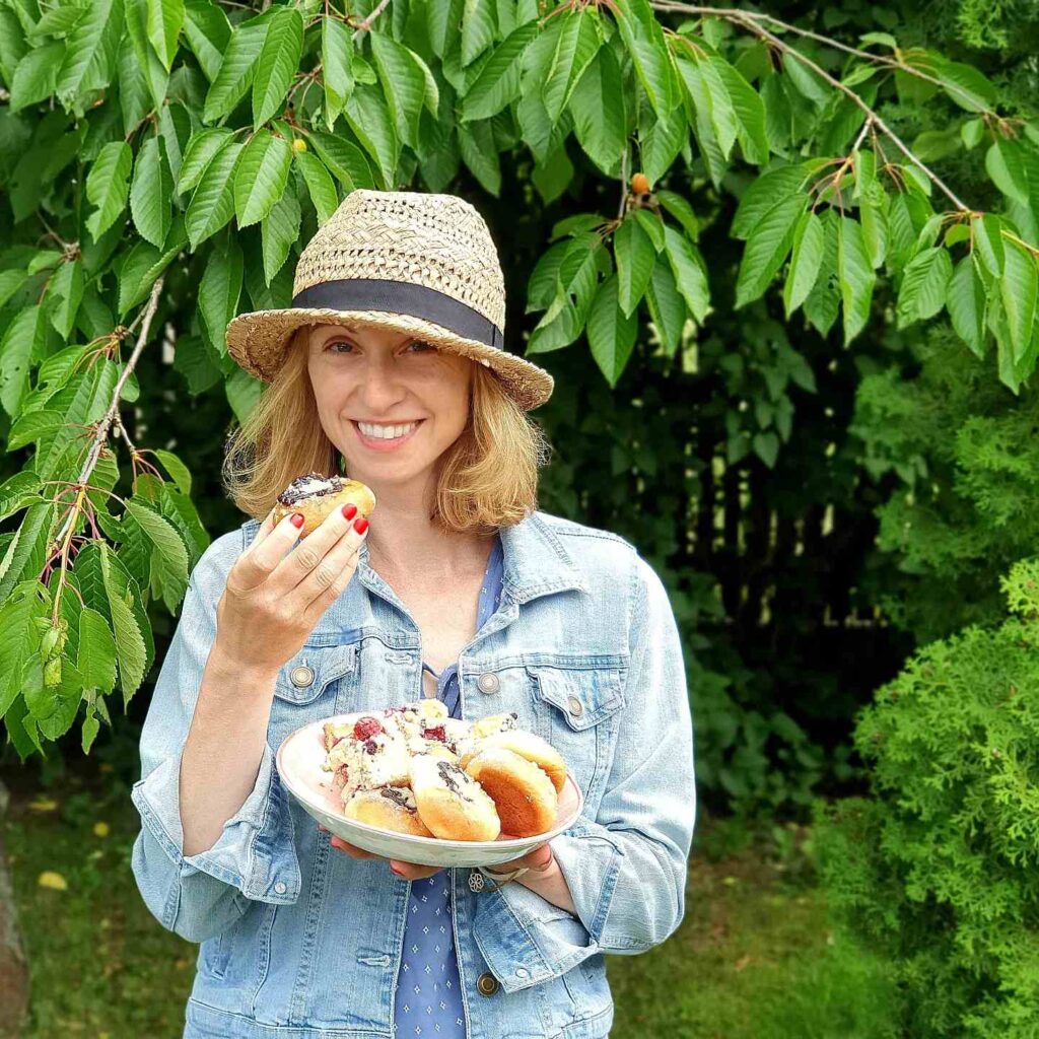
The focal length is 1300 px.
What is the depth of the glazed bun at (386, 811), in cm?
137.3
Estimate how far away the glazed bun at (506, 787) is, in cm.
139.1
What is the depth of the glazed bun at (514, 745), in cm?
145.2
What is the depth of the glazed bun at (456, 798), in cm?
135.4
